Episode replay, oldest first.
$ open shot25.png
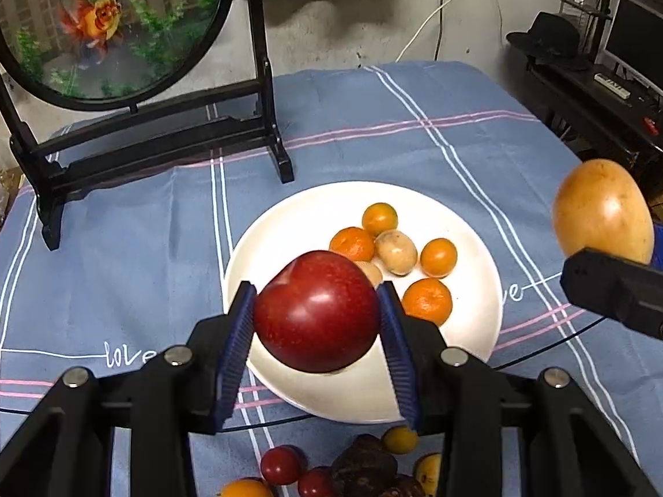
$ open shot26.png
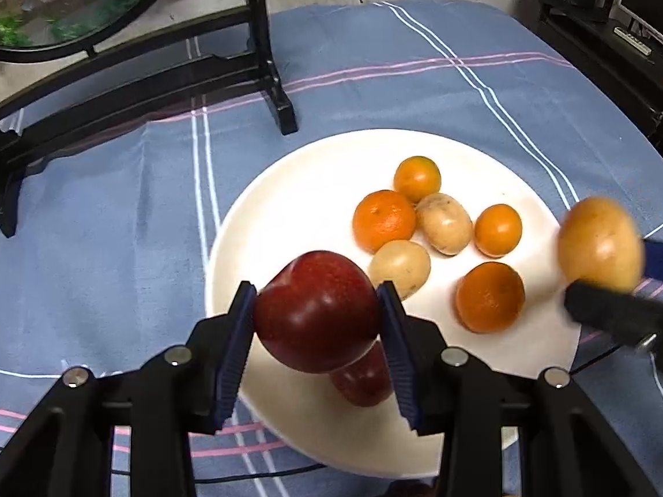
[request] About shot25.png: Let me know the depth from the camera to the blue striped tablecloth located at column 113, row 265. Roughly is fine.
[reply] 35 cm
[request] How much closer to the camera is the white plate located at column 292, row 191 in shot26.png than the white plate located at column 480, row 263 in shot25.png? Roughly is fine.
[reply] 5 cm
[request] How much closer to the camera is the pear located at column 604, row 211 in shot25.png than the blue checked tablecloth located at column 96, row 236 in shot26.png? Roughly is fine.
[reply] 19 cm
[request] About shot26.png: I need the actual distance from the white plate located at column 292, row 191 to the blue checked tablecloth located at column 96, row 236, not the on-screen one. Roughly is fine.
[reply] 18 cm
